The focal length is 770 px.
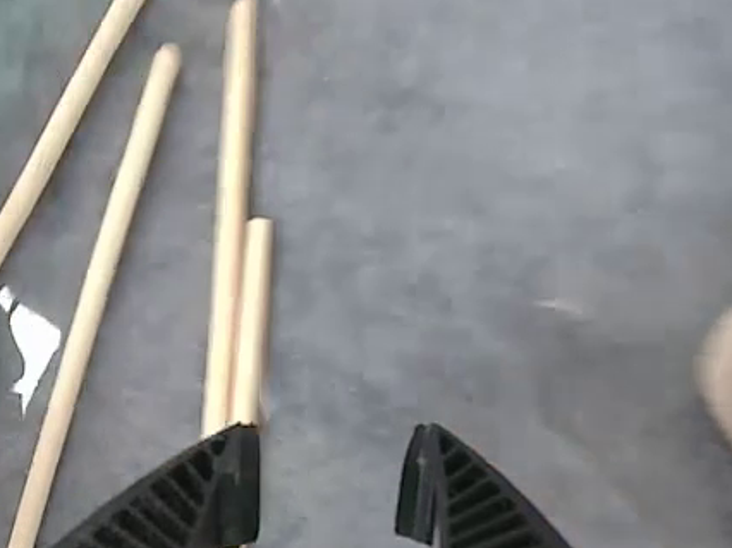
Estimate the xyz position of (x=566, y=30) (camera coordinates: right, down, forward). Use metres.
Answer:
(0.046, -0.056, 0.186)

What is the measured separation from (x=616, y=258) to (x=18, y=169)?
0.142 m

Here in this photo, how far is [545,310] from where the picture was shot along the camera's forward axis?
0.185 meters

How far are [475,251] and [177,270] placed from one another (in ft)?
0.232

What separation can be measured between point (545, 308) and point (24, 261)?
0.124m

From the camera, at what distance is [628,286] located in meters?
0.186

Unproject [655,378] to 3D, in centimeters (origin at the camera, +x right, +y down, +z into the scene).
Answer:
(6.8, 2.5, 18.6)

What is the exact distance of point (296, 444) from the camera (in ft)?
0.602

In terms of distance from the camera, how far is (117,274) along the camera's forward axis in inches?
7.19

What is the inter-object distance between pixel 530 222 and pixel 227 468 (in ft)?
0.336

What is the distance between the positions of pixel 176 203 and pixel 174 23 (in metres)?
0.042

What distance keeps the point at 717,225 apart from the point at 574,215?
33mm

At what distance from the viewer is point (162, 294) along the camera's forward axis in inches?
7.20

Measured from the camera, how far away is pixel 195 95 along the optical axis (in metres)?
0.183

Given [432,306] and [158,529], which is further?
[432,306]

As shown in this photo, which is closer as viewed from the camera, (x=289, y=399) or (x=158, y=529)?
(x=158, y=529)

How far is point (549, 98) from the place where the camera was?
18.6cm

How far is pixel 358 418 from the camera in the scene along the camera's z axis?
184 mm

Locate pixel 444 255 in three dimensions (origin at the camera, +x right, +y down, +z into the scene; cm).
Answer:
(1.8, -0.4, 18.5)

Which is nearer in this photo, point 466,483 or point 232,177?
point 466,483

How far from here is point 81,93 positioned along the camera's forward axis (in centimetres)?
18.0
